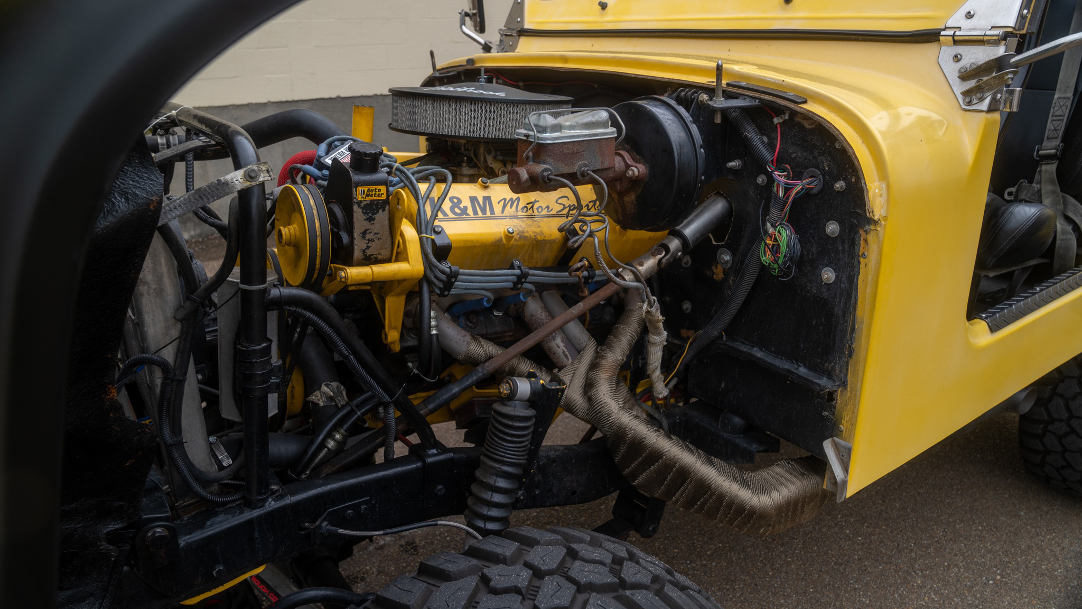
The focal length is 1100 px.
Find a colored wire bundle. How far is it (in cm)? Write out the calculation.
Pixel: (780, 228)
Endpoints: (780, 119), (780, 275)
Apparent size = 275 - 119 = 156 px
Physical size: about 26.4 cm
Depth = focal length * physical size / apparent size = 1100 * 26.4 / 156 = 186.2 cm
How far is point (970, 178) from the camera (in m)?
1.915
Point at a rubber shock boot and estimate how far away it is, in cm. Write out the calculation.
Pixel: (500, 467)
Endpoints: (483, 534), (517, 401)
Apparent size = sqrt((517 - 483)^2 + (534 - 401)^2) = 137 px
Physical size: about 23.4 cm
Depth = focal length * physical size / apparent size = 1100 * 23.4 / 137 = 187.9 cm
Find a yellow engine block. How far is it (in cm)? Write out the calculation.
Pixel: (470, 241)
Endpoints: (282, 267), (656, 234)
Apparent size = sqrt((656 - 282)^2 + (267 - 234)^2) = 375 px
Physical size: about 65.2 cm
Depth = focal length * physical size / apparent size = 1100 * 65.2 / 375 = 191.3 cm
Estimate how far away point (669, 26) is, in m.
2.484
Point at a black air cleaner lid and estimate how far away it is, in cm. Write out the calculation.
Pixel: (478, 93)
Endpoints: (390, 89), (569, 98)
Apparent size = sqrt((569 - 390)^2 + (98 - 89)^2) = 179 px
Physical size: about 33.1 cm
Depth = focal length * physical size / apparent size = 1100 * 33.1 / 179 = 203.4 cm
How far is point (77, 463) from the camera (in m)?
1.335
